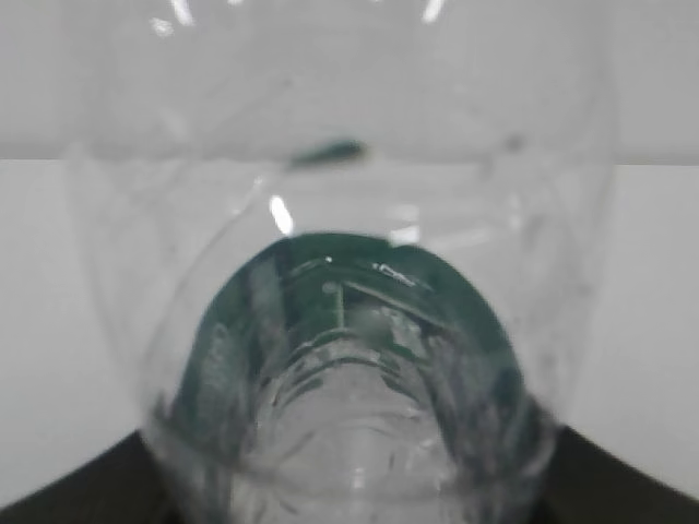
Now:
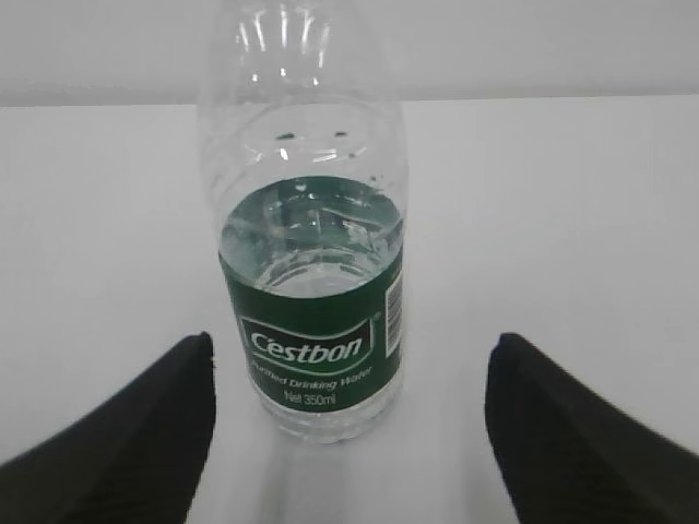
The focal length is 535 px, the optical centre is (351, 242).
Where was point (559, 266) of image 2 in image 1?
[640, 400]
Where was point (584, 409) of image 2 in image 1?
on the gripper
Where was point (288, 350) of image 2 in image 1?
out of view
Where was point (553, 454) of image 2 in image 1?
on the gripper
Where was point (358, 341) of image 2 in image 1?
out of view
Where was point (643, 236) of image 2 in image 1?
out of view
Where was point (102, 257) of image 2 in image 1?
[34, 367]
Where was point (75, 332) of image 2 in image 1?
out of view
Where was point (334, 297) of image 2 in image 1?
out of view
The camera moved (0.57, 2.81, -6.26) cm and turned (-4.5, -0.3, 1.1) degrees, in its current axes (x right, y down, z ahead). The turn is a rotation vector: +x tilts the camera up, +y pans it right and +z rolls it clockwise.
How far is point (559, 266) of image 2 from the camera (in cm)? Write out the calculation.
Match in image 1: (640, 400)
Lens distortion: small
Without the rotation = (640, 400) rotated by (4.5, 0.3, -1.1) degrees = (641, 350)
Parallax in y = 350 - 266 = 84 px
Pixels from centre = 350 - 242 = 108 px
Depth = (focal length × move down - pixels from centre × move ahead) / parallax = (535 × 2.81 - 108 × (-6.26)) / 84 = (1503.35 - (-676.08)) / 84 = 2179.43 / 84 = 25.9 cm
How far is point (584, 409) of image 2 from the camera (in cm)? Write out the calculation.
Match in image 1: it moves with the camera, so can't triangulate
Depth by eye ≈ 8.5 cm
